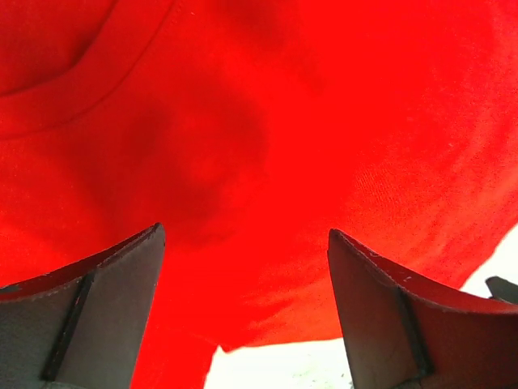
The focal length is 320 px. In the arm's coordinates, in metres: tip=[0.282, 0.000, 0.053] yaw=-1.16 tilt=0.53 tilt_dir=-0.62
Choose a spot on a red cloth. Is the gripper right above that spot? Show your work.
Red cloth: at (256, 126)
Spot straight below the gripper: (212, 184)
Error right in the picture ≈ 0.027 m
Error up in the picture ≈ 0.032 m
Picture right, in the arm's axes = (cos(yaw), sin(yaw)) = (cos(-1.16), sin(-1.16)) = (0.399, -0.917)
Picture up, in the arm's axes = (-sin(yaw), cos(yaw)) = (0.917, 0.399)
Move = error right · picture right + error up · picture up = 0.027 · (0.399, -0.917) + 0.032 · (0.917, 0.399) = (0.040, -0.012) m
Target = tip + move = (0.282, 0.000) + (0.040, -0.012) = (0.322, -0.012) m
Distance to move = √(0.040² + (-0.012)²) = 0.042 m
Lined up (within 0.02 m)? 0.042 ≥ 0.02, so no
